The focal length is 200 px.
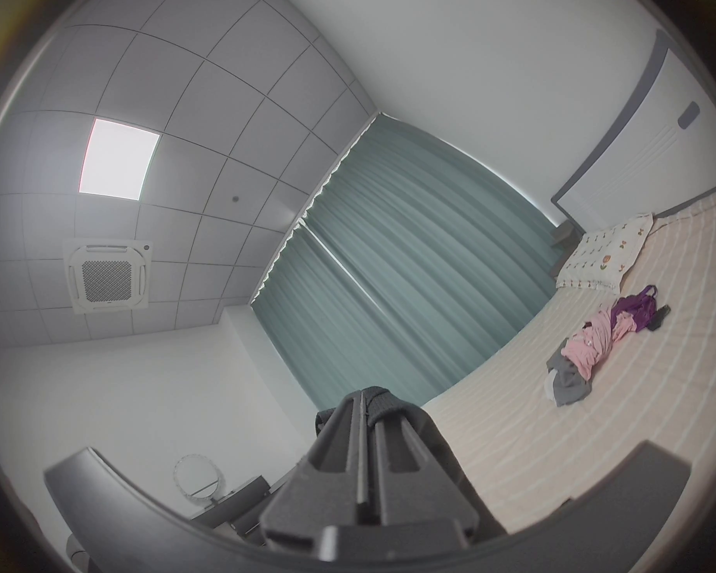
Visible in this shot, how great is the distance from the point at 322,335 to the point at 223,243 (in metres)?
1.575

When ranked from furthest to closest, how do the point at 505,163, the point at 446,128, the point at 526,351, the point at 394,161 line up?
the point at 394,161, the point at 446,128, the point at 505,163, the point at 526,351

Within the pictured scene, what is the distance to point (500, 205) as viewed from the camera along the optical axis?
4.801 feet

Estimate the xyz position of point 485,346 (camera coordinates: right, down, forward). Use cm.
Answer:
(110.6, 52.2, 152.3)

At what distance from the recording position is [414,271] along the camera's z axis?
1834 mm

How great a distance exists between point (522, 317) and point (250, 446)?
10.299ft

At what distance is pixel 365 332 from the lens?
208.1 centimetres

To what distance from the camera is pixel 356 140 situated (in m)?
2.118

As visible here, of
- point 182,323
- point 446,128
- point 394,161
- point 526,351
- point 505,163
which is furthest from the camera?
point 182,323

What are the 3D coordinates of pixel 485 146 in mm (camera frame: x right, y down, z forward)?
(1003, -1118, 1234)

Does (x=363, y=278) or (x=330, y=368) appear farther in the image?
(x=330, y=368)

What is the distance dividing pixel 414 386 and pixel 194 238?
8.825 ft

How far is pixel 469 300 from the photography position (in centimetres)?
159.8

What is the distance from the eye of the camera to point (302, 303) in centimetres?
251.8

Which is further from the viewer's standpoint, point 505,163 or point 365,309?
point 365,309

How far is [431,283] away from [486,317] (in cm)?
57.4

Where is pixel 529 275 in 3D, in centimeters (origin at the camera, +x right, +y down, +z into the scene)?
(143.0, -10.3, 135.7)

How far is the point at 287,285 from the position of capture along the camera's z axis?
2.649m

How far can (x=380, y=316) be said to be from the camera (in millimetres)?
2000

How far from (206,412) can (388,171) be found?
11.271 ft

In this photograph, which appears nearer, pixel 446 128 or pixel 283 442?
pixel 446 128

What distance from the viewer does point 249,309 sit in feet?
9.902

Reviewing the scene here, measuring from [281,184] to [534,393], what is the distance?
102.21 inches
